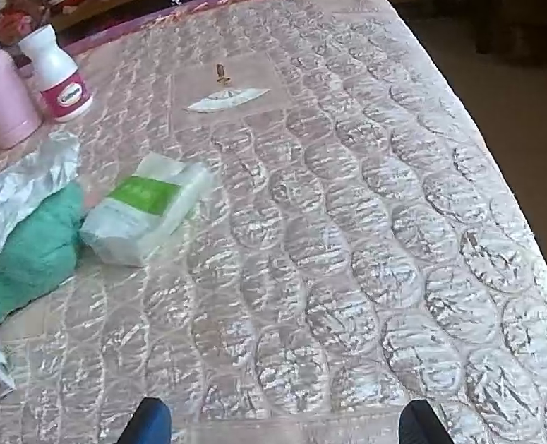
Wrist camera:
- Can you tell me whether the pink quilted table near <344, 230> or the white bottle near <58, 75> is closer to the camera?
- the pink quilted table
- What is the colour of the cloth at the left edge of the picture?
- The cloth is green, with a slight teal tint.
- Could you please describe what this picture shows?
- The picture shows a table with a shiny, pale pink patterned covering, on which bottles, a plastic-wrapped pack and a folded cloth are gathered towards the left side, with the tips of a gripper visible at the bottom edge.
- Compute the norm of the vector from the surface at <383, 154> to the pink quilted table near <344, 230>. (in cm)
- 6.9 cm
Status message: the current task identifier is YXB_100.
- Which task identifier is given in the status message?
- YXB_100
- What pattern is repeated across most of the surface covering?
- The covering bears a repeated pattern of rounded, circular shapes.
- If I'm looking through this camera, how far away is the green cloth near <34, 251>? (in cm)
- 22.7 cm
